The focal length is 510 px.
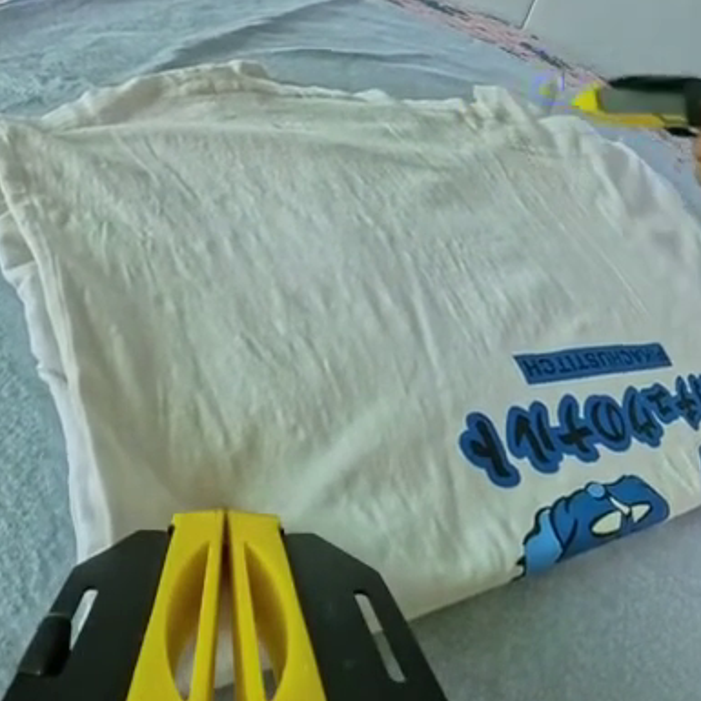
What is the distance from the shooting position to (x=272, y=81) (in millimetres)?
396

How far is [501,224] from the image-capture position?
13.69 inches

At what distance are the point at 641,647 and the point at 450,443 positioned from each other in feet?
0.44

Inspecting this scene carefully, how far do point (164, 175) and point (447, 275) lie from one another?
16.2cm

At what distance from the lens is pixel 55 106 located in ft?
1.07

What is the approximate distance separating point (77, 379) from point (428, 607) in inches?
6.01

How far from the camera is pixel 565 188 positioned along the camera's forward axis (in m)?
0.43

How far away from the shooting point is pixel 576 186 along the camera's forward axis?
446 mm

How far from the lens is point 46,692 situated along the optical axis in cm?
5.4

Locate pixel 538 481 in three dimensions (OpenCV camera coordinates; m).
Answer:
(0.086, 0.053, 0.224)

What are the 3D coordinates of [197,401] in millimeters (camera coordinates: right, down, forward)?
(-57, 18, 189)

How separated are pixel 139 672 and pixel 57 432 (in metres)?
0.14

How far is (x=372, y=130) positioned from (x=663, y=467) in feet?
0.93

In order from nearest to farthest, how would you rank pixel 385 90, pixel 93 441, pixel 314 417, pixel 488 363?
pixel 93 441 → pixel 314 417 → pixel 488 363 → pixel 385 90

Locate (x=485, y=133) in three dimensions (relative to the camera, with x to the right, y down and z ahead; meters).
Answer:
(0.120, -0.190, 0.443)

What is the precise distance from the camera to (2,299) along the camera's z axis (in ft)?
0.69

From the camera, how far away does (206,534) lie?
0.10 m

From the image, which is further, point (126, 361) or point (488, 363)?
point (488, 363)

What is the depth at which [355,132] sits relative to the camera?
1.198 ft

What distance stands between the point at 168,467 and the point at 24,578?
0.215 feet

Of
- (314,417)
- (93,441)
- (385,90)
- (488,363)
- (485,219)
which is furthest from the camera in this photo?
(385,90)

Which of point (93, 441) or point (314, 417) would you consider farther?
point (314, 417)

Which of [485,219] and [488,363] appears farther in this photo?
[485,219]
